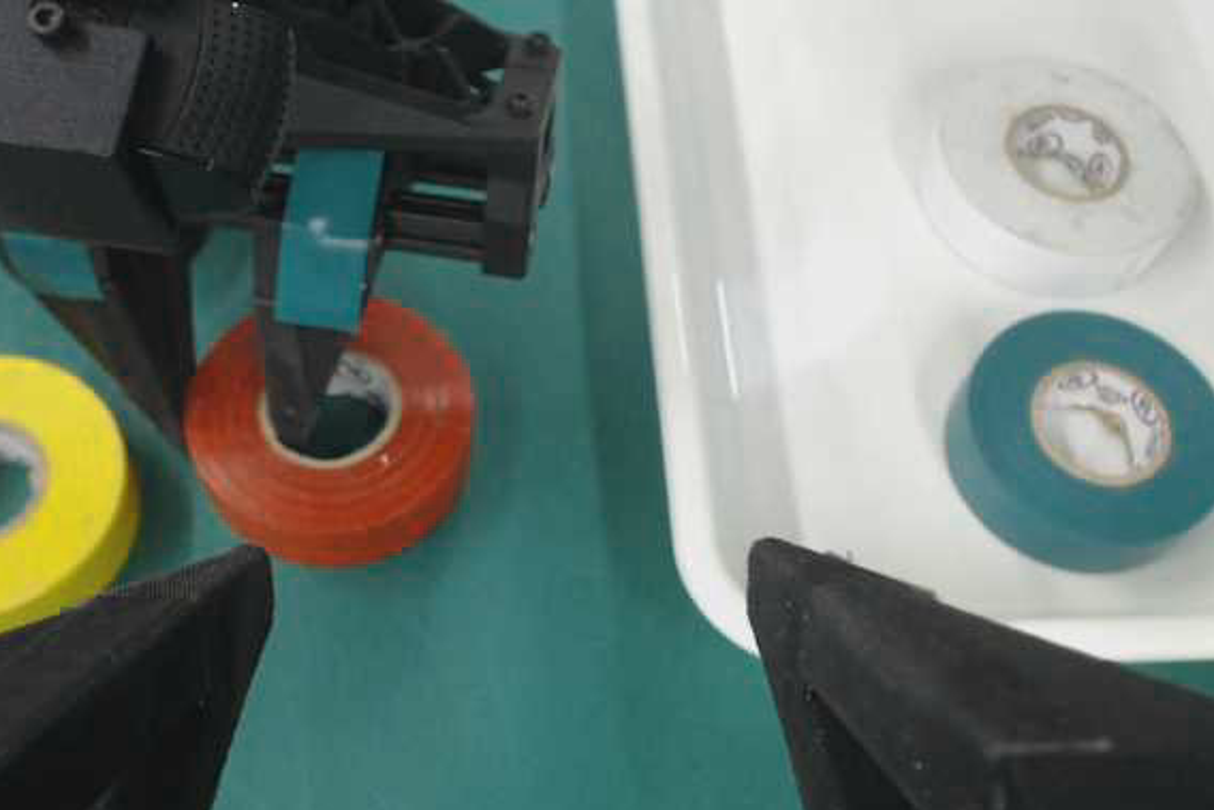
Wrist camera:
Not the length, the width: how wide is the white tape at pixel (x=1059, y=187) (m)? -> Probably around 0.075 meters.
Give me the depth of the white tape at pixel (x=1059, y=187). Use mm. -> The depth is 405 millimeters.
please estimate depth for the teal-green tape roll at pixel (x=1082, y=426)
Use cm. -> I'd estimate 36.9 centimeters.
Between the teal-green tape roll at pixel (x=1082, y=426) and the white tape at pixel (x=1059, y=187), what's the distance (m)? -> Just about 0.081 meters.
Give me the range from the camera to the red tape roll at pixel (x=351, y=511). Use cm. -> It's 32.7 centimeters away.
